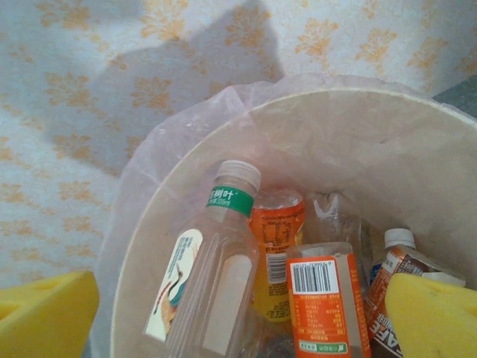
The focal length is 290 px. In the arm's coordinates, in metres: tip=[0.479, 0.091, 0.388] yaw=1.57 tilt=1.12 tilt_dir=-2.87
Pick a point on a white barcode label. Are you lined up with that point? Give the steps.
White barcode label: pixel (311, 277)
Going straight down, the gripper lands at: (351, 334)
Error right in the image ≈ -0.018 m
Error up in the image ≈ 0.039 m
Image right, in the arm's axes = (cos(yaw), sin(yaw)) = (cos(1.57), sin(1.57)) = (0.001, 1.000)
Image up, in the arm's axes = (-sin(yaw), cos(yaw)) = (-1.000, 0.001)
Move = error right × image right + error up × image up = -0.018 × (0.001, 1.000) + 0.039 × (-1.000, 0.001) = (-0.039, -0.018) m
New position = tip + move = (0.479, 0.091) + (-0.039, -0.018) = (0.440, 0.073) m
Distance to move = √((-0.039)² + (-0.018)²) = 0.043 m
Lined up (within 0.02 m)? 0.043 ≥ 0.02, so no
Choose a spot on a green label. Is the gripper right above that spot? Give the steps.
Green label: pixel (226, 197)
Going straight down, the gripper lands at: (351, 334)
Error right in the image ≈ -0.065 m
Error up in the image ≈ 0.098 m
Image right, in the arm's axes = (cos(yaw), sin(yaw)) = (cos(1.57), sin(1.57)) = (0.001, 1.000)
Image up, in the arm's axes = (-sin(yaw), cos(yaw)) = (-1.000, 0.001)
Move = error right × image right + error up × image up = -0.065 × (0.001, 1.000) + 0.098 × (-1.000, 0.001) = (-0.098, -0.065) m
New position = tip + move = (0.479, 0.091) + (-0.098, -0.065) = (0.381, 0.026) m
Distance to move = √((-0.098)² + (-0.065)²) = 0.118 m
Lined up (within 0.02 m)? 0.118 ≥ 0.02, so no
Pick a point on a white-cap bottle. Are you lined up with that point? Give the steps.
White-cap bottle: pixel (395, 236)
Going straight down, the gripper lands at: (351, 334)
Error right in the image ≈ 0.048 m
Error up in the image ≈ 0.093 m
Image right, in the arm's axes = (cos(yaw), sin(yaw)) = (cos(1.57), sin(1.57)) = (0.001, 1.000)
Image up, in the arm's axes = (-sin(yaw), cos(yaw)) = (-1.000, 0.001)
Move = error right × image right + error up × image up = 0.048 × (0.001, 1.000) + 0.093 × (-1.000, 0.001) = (-0.093, 0.048) m
New position = tip + move = (0.479, 0.091) + (-0.093, 0.048) = (0.386, 0.139) m
Distance to move = √((-0.093)² + 0.048²) = 0.105 m
Lined up (within 0.02 m)? 0.105 ≥ 0.02, so no
